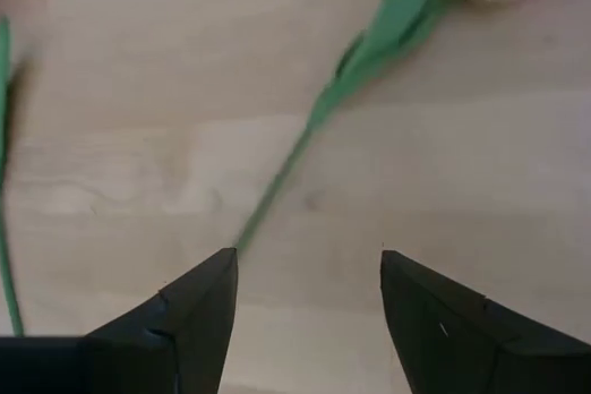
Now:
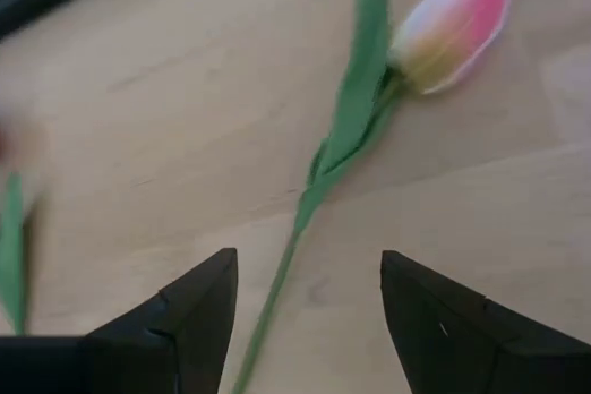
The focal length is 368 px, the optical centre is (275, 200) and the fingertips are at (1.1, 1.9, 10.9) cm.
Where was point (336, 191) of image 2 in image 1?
[357, 96]
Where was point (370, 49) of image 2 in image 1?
out of view
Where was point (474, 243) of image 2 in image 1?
[486, 176]
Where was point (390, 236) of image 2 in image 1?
[402, 155]
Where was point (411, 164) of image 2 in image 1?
[443, 81]
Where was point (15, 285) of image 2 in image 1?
out of view
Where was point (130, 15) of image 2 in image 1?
out of view
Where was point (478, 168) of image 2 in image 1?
[511, 96]
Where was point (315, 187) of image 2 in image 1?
[339, 82]
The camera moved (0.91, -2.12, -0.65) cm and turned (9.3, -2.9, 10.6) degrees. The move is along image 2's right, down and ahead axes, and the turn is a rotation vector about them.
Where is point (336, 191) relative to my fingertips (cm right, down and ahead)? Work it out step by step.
Same point in image 1: (357, 96)
Lens distortion: small
Without the rotation = (357, 96) rotated by (-9.3, 2.9, -10.6) degrees = (359, 143)
Disparity in y = 143 - 191 = -48 px
Pixels from centre = 143 - 200 = -57 px
Depth = (focal length · move down - pixels from centre · move ahead) / disparity = (368 · (-2.12) - (-57) · (-0.65)) / (-48) = (-780.16 - 37.05) / (-48) = -817.21 / (-48) = 17.0 cm
Right of the camera = (x - centre x) · depth / focal length = (336 - 275) · 17.0 / 368 = 2.8 cm
Down from the camera = (y - centre y) · depth / focal length = (191 - 200) · 17.0 / 368 = -0.4 cm
Offset = (right, down, depth) - fingertips = (2.8, -0.4, 17.0) - (1.1, 1.9, 10.9) = (1.7, -2.3, 6.1) cm
Between the fingers? no
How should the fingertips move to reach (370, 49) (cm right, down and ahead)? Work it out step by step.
Same point in image 1: out of view, so can't triangulate
Depth by eye ≈ 13.1 cm
Right of the camera = (x - centre x) · depth / focal length = (370 - 275) · 13.1 / 368 = 3.4 cm
Down from the camera = (y - centre y) · depth / focal length = (49 - 200) · 13.1 / 368 = -5.4 cm
Offset = (right, down, depth) - fingertips = (3.4, -5.4, 13.1) - (1.1, 1.9, 10.9) = (2.3, -7.3, 2.2) cm
Between the fingers? no
